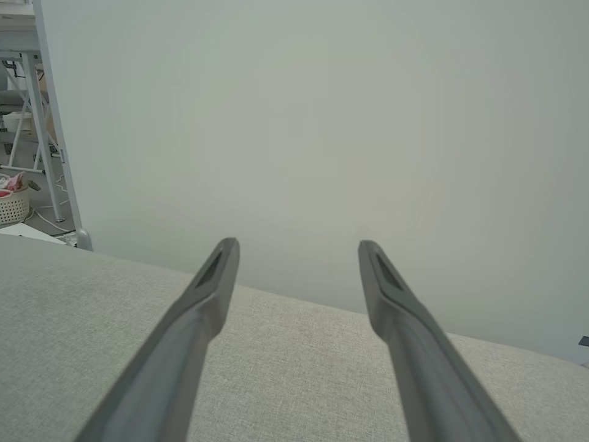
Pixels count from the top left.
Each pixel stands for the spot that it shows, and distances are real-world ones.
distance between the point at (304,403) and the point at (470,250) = 15.5 inches
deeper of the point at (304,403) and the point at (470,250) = The point at (470,250)
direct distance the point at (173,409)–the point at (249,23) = 22.3 inches
